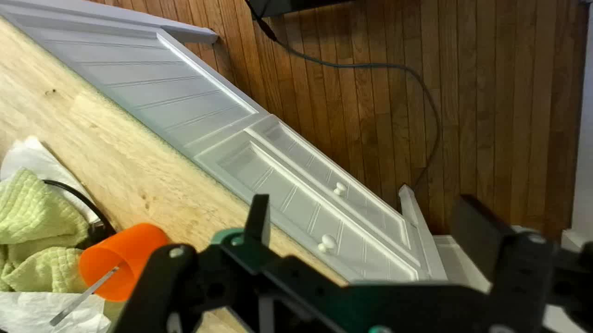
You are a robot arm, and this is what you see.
the point at 196,230 distance from viewpoint:
0.461 m
the point at 142,116 range from camera:
0.445 m
the point at 517,47 camera depth:
1.060 m
depth to the point at 99,182:
0.467 m
range the point at 341,109 to the point at 517,216:
0.744 m
the point at 104,166 z distance from camera:
0.458 m
